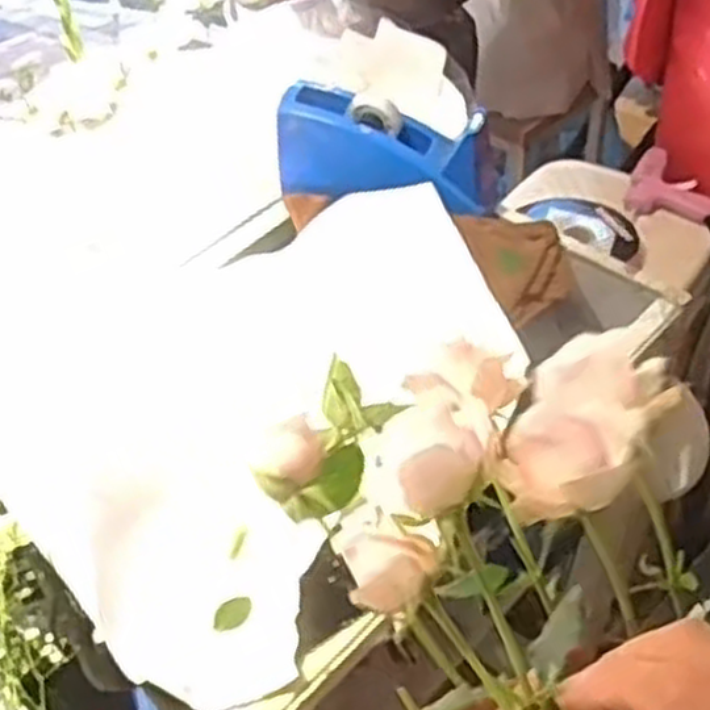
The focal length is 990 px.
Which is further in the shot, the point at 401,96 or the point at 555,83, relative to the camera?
the point at 555,83

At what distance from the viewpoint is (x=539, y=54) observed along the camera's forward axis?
1790 millimetres

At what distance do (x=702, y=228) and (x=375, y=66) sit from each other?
0.521 m

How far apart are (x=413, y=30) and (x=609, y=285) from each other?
67.0cm

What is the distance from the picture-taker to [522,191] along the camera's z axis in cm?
133.1

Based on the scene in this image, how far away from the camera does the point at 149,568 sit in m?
0.698

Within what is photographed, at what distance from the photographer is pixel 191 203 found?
130.2cm

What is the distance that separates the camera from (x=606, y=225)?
1.246 m

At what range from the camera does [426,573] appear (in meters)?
0.267

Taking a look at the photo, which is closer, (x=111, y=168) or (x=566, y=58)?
(x=111, y=168)

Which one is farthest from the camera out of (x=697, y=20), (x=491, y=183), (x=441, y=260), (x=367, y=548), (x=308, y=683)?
(x=491, y=183)

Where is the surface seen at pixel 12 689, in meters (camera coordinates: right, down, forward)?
(-0.218, 0.214, 0.630)

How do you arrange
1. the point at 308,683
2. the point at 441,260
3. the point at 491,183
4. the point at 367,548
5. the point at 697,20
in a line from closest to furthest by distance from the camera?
1. the point at 367,548
2. the point at 308,683
3. the point at 441,260
4. the point at 697,20
5. the point at 491,183

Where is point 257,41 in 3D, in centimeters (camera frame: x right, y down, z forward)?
(-15.3, -49.0, 159.5)

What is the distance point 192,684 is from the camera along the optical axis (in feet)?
2.124

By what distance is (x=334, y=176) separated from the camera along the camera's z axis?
983 millimetres

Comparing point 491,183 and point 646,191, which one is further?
point 491,183

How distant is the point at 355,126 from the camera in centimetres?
95.7

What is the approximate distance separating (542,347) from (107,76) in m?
0.989

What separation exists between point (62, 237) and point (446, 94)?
1.887ft

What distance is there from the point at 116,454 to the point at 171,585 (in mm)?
128

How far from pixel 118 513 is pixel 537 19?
1.336 meters

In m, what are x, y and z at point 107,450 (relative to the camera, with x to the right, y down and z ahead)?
(-0.192, 0.074, 0.773)
